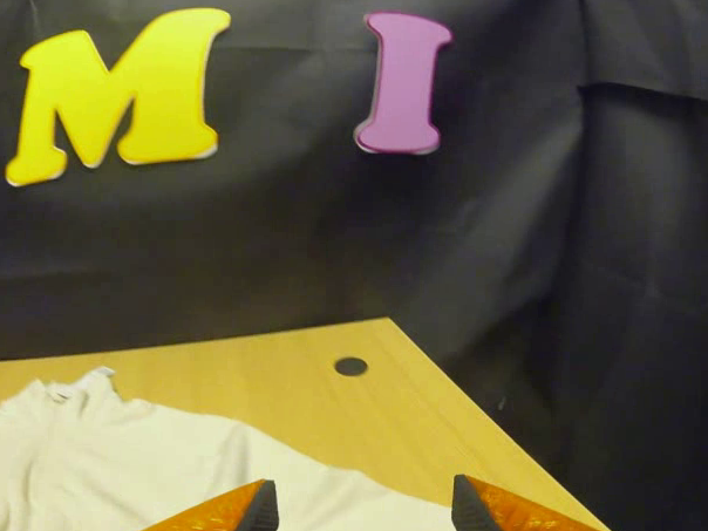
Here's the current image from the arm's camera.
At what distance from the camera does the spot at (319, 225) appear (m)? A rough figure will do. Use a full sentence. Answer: In this image, the depth of the spot at (319, 225) is roughly 0.65 meters.
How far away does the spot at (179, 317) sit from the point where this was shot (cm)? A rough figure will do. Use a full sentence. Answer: Seen from the camera, the spot at (179, 317) lies at a depth of 63 centimeters.
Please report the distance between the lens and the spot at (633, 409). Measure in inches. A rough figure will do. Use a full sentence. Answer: The estimated depth of the spot at (633, 409) from the camera is 22 inches.
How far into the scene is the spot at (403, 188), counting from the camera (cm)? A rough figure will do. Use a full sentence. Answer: From the viewpoint of this photo, the spot at (403, 188) is 67 centimeters away.
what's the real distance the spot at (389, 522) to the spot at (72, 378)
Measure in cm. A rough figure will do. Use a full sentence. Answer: The vector from the spot at (389, 522) to the spot at (72, 378) has a length of 60 centimeters.
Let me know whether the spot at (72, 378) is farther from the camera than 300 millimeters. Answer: yes
